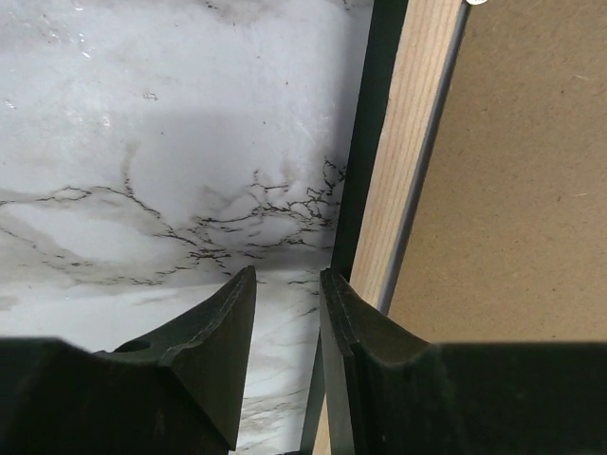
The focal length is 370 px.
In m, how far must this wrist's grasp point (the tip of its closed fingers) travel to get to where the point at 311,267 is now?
0.014

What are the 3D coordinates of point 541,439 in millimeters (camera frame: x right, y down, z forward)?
(18, 16, 28)

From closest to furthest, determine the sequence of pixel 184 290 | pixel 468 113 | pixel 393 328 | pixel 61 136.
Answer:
pixel 393 328 → pixel 61 136 → pixel 468 113 → pixel 184 290

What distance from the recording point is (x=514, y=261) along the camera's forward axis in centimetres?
18.6

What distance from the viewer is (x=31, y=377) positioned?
3.1 centimetres

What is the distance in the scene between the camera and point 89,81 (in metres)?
0.100

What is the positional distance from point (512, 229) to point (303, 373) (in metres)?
0.130

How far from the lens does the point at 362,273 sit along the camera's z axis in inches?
5.44

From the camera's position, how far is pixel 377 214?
0.407 feet

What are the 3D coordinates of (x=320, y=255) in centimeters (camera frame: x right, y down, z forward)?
(0.6, 1.0, 15.6)

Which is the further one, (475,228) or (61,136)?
(475,228)

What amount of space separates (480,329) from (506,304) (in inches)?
0.86

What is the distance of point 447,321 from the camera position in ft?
0.673

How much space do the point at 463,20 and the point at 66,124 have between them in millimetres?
120

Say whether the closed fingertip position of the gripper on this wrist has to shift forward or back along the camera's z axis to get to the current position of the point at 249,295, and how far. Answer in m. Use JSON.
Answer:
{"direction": "back", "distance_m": 0.035}

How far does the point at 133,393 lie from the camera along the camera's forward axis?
44 mm

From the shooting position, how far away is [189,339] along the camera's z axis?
3.12 inches

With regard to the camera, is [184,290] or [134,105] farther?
[184,290]

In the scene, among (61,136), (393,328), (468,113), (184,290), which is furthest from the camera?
(184,290)

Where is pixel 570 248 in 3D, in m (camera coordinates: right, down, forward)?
(0.137, 0.009, 0.191)

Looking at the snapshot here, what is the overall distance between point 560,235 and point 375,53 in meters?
0.141

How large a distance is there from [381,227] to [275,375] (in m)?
0.115

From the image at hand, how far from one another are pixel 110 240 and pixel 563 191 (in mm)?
189

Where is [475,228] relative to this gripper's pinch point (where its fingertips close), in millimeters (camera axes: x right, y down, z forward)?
(83, -20, 17)

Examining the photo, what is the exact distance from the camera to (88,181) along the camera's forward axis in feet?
0.379

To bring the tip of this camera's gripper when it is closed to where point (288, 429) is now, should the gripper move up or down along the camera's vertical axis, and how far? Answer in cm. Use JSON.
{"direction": "down", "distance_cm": 10.9}

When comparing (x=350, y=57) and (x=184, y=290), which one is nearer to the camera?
(x=350, y=57)
